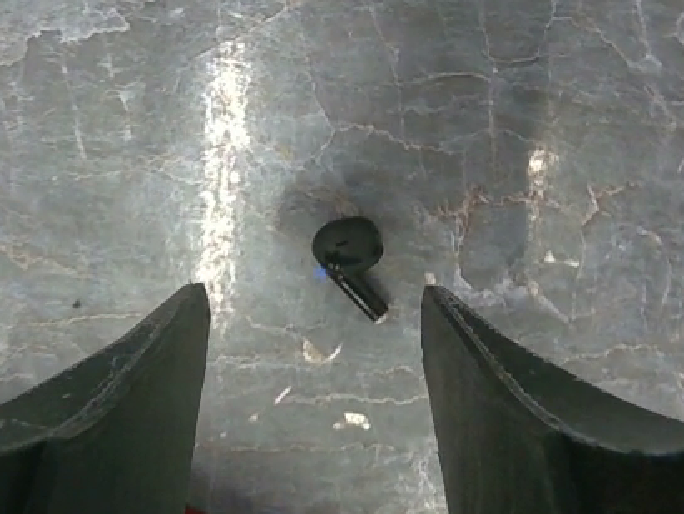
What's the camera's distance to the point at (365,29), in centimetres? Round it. Close to 16cm.
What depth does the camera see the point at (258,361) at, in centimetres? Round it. Close to 20cm.
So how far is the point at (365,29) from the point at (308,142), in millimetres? I get 32mm.
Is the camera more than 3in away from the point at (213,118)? Yes.
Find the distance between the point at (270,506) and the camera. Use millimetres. It's 215mm away.
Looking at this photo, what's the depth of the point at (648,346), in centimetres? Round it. I'd estimate 18cm.
